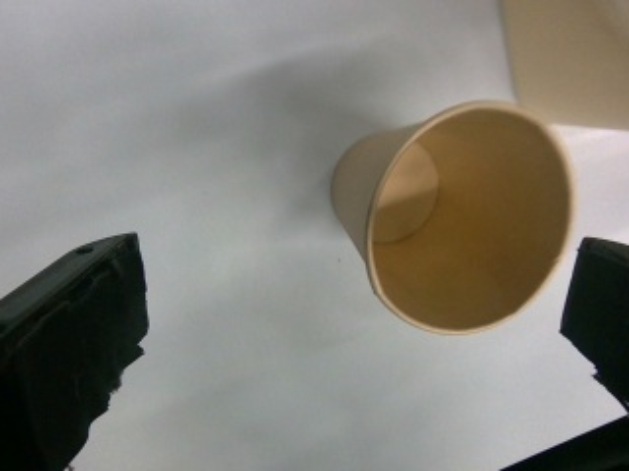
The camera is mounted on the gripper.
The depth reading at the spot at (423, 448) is 25.3 centimeters.
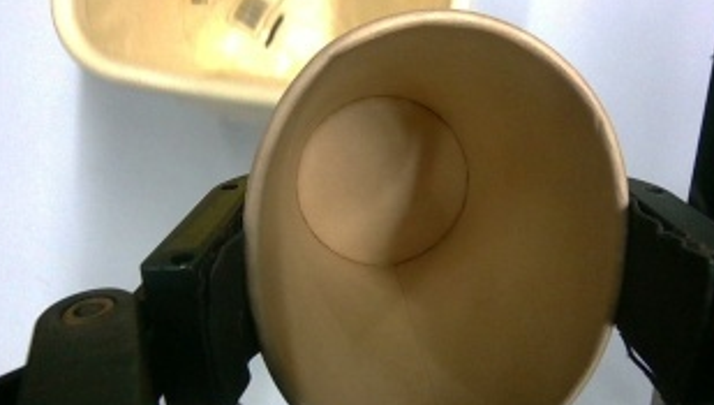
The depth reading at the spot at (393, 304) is 13.2 centimeters.
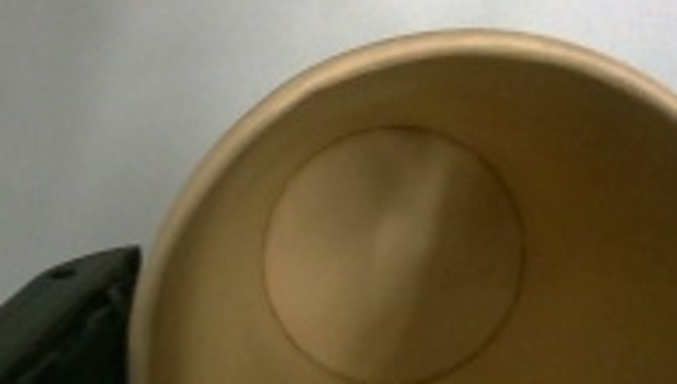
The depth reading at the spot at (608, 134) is 8.1 centimeters.
